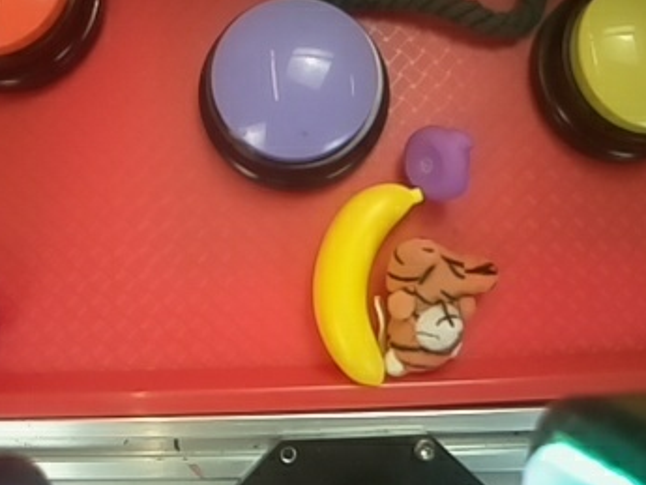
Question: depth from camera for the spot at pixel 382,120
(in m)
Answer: 0.284 m

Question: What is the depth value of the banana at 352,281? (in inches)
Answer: 10.6 in

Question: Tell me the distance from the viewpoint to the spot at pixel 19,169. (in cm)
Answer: 28.7 cm

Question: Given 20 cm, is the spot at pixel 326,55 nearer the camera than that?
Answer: no

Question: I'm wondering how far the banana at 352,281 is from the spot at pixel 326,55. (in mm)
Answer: 97 mm

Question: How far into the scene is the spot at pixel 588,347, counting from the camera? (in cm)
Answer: 29.4 cm

